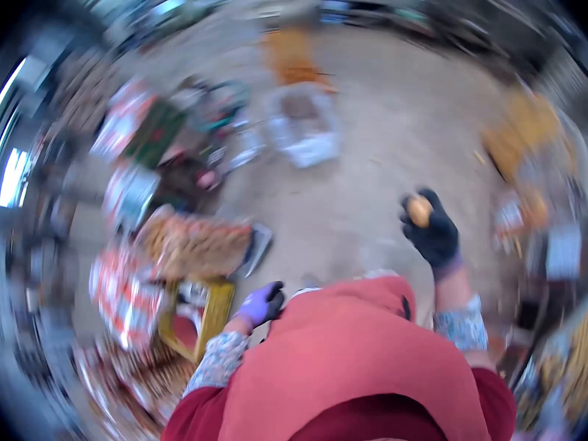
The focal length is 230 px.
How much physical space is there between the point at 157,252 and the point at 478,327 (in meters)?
1.061

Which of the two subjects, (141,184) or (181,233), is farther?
(141,184)

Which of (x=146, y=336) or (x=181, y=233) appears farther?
(x=146, y=336)

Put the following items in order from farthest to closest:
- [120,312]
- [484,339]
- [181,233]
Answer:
[120,312] → [181,233] → [484,339]

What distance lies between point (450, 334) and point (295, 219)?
1131 mm

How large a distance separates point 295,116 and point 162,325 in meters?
1.501

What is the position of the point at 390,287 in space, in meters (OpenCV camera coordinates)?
(0.237, 0.162, 0.500)

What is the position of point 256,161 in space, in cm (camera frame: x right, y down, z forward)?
(-25.3, -39.4, 147.3)

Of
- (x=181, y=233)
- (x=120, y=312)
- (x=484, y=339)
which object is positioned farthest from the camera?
(x=120, y=312)

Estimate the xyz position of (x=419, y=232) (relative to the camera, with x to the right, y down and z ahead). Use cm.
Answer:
(20.6, 1.9, 33.2)

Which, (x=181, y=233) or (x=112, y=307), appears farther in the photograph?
(x=112, y=307)

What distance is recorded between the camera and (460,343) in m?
0.244

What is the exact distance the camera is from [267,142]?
137.9 cm

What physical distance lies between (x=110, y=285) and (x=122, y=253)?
0.673 ft

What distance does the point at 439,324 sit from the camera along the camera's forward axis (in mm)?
291

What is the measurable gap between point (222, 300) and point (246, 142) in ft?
3.427

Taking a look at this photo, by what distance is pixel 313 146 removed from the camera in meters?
1.238

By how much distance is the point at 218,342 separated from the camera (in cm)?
35.7

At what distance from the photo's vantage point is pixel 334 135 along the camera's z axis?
1.184 metres

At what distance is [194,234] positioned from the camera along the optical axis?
2.679 ft

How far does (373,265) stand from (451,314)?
943 millimetres

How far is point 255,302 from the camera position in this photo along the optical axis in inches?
17.62

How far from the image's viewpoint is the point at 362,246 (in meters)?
1.228
